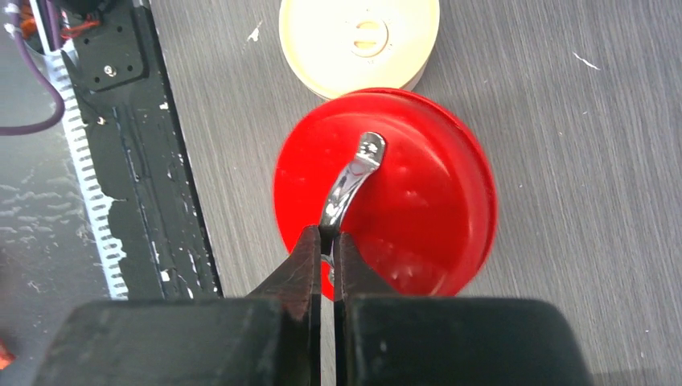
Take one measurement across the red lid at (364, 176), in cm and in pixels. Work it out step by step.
Physical size ~ 9.7 cm
Edge pixels: (283, 146), (496, 225)
Size in the image = sqrt((496 - 283)**2 + (225 - 146)**2) = 227 px
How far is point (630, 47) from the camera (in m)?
0.28
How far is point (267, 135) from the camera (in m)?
0.34
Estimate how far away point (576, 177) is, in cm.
29.6
